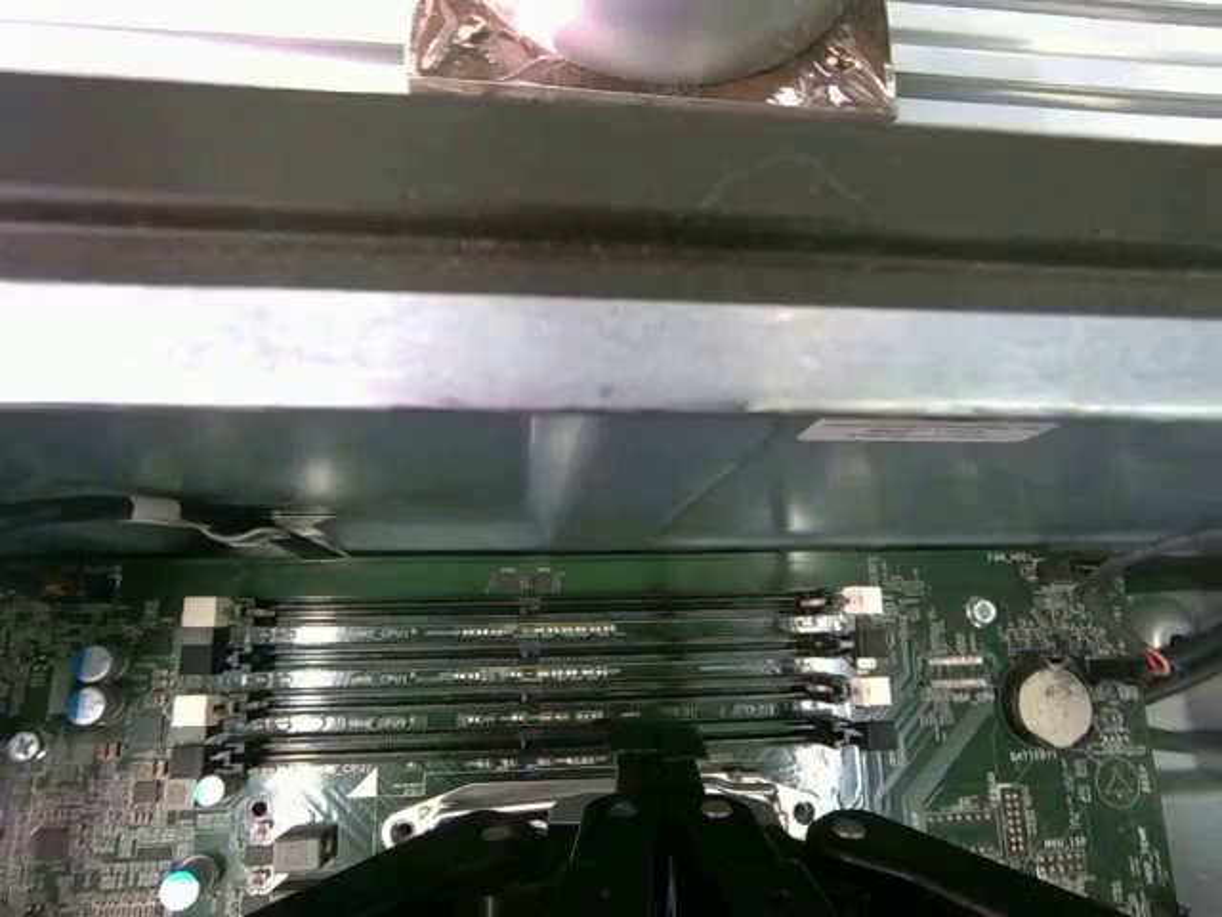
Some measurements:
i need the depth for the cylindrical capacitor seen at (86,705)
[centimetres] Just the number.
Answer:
16.4
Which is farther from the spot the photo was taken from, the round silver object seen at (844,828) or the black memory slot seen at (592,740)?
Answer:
black memory slot
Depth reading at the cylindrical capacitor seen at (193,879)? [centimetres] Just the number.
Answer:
15.9
